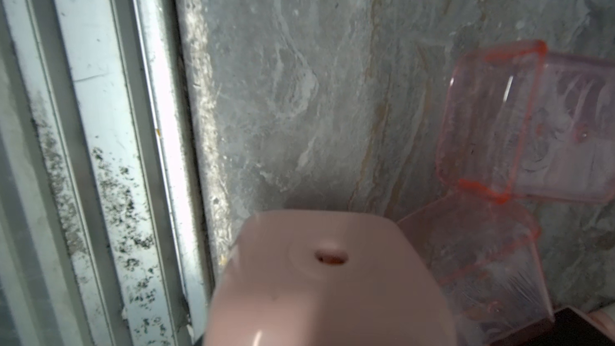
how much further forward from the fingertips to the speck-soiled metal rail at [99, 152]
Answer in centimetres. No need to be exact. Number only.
4

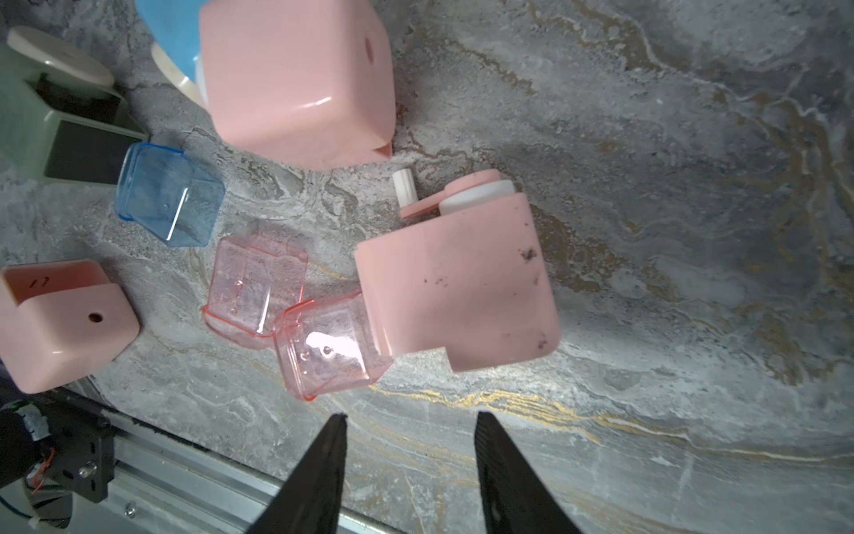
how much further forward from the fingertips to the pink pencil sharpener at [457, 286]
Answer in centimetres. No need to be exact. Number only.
4

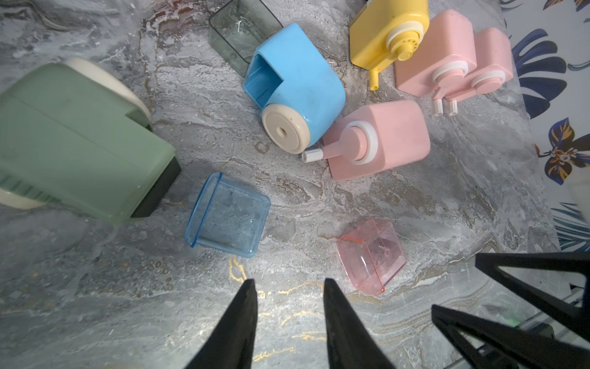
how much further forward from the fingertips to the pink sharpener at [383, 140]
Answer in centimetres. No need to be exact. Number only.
9

